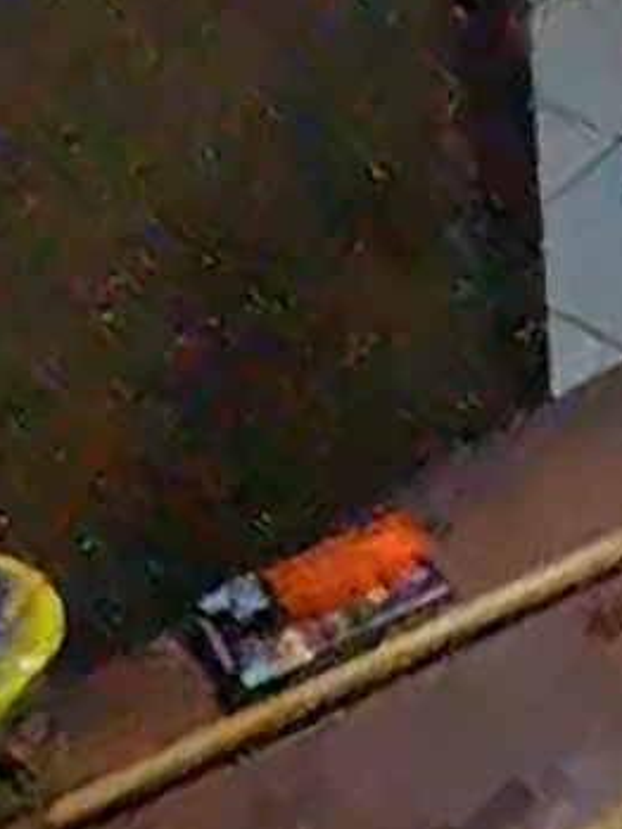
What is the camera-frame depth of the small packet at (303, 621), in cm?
69.5
